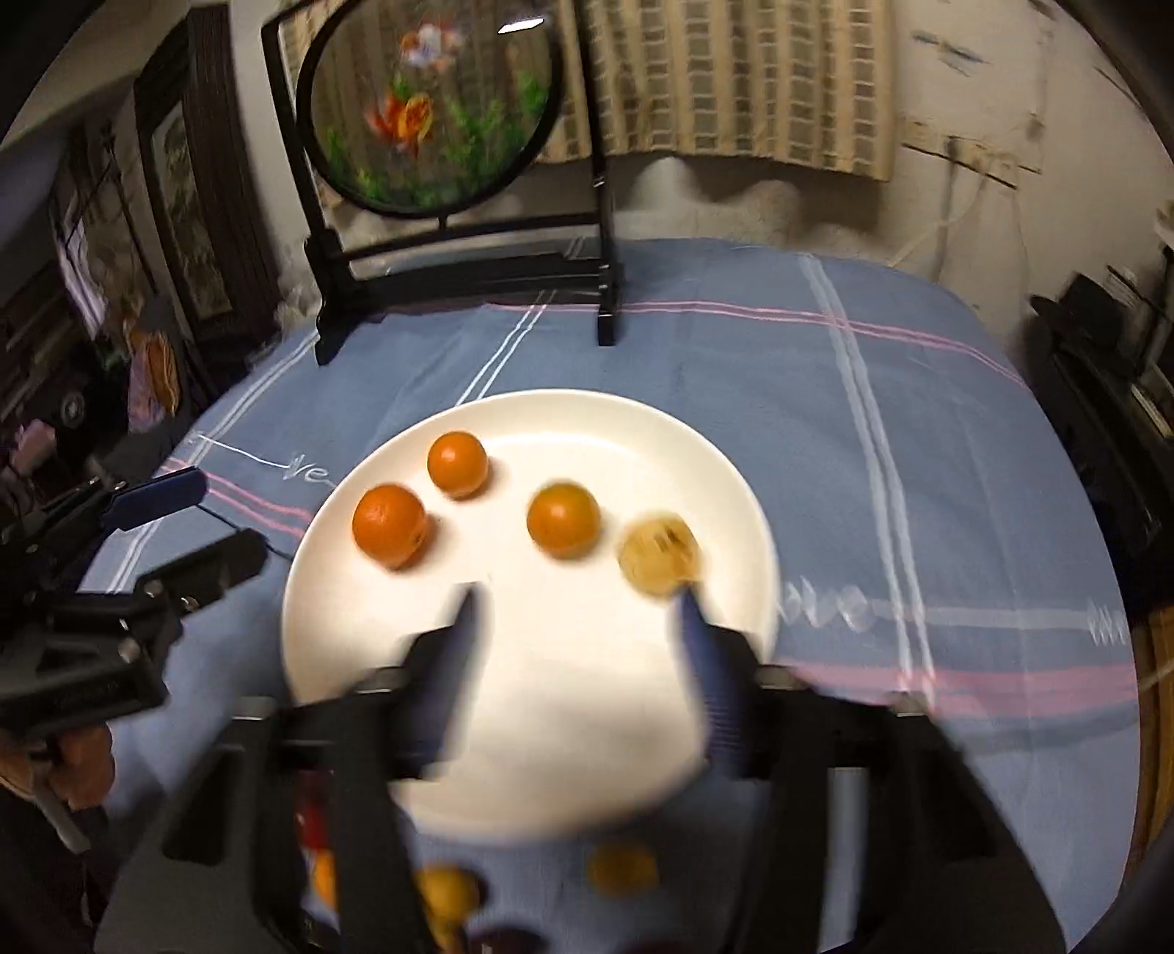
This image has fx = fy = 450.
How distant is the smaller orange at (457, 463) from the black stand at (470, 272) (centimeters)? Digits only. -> 28.6
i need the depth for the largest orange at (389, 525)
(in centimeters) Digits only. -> 22.3
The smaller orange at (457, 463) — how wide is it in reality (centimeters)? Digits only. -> 3.7
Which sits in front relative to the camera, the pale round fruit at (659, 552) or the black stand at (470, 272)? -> pale round fruit
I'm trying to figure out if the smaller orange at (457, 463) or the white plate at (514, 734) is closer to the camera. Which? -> white plate
